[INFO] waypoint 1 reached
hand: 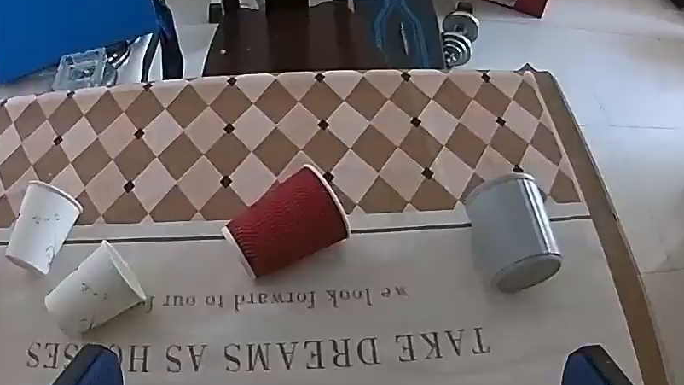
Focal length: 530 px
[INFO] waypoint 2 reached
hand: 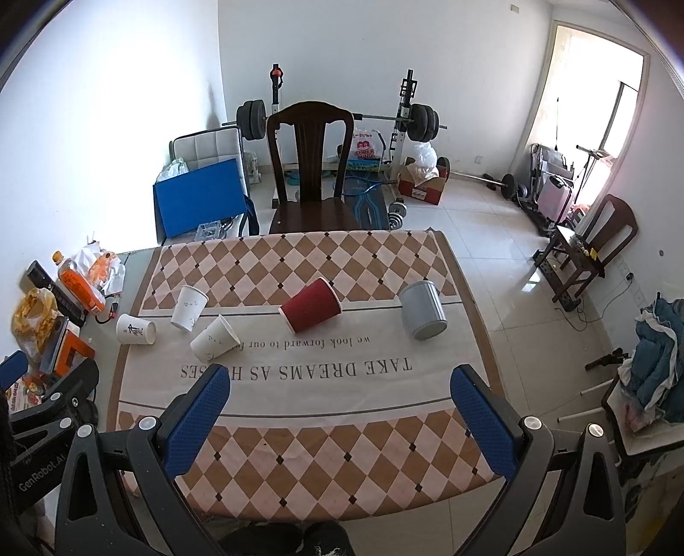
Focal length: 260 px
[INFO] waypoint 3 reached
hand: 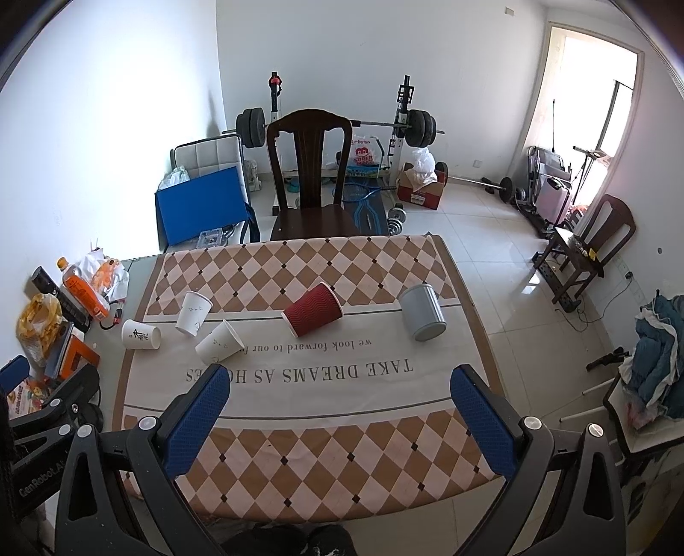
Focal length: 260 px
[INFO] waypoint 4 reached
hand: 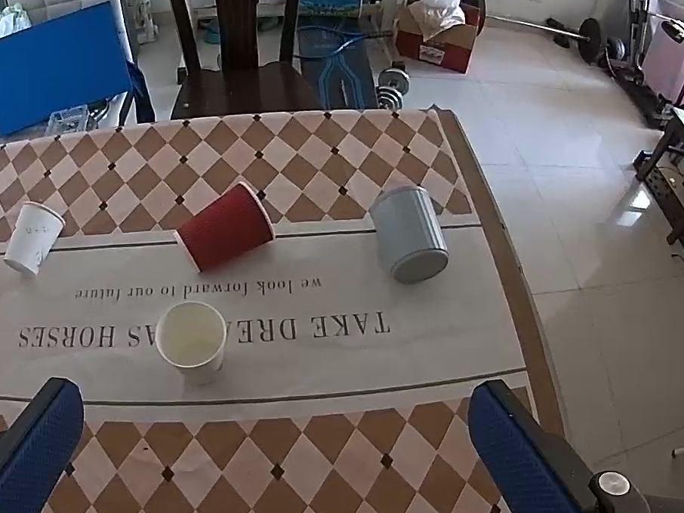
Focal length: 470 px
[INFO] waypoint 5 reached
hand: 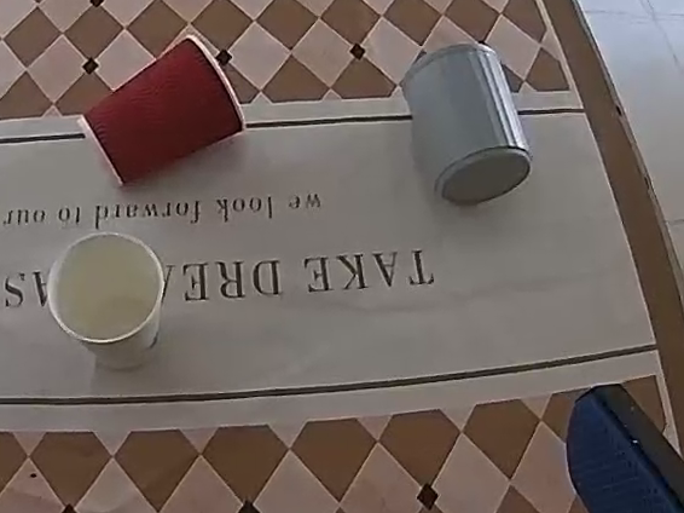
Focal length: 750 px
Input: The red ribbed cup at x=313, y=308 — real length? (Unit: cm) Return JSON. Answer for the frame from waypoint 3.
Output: {"value_cm": 10.7}
